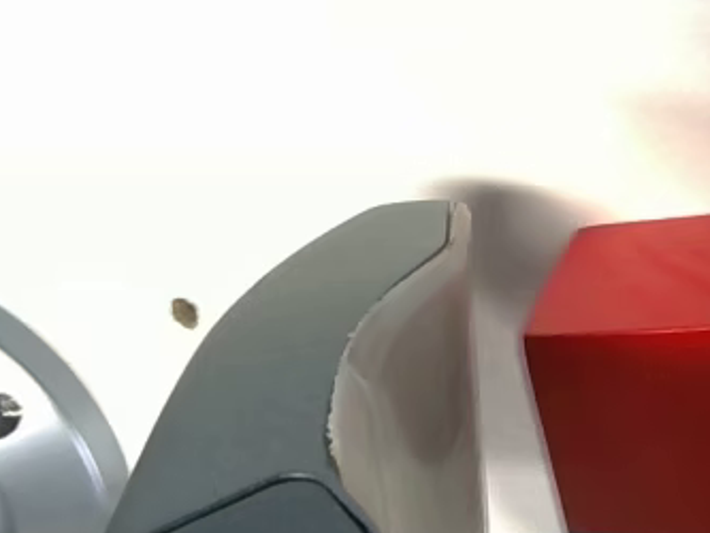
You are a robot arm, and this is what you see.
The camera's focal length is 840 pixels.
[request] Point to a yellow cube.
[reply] no yellow cube in view
[request] Depth reading at the spot at pixel (401, 222)?
[reply] approximately 4.3 inches
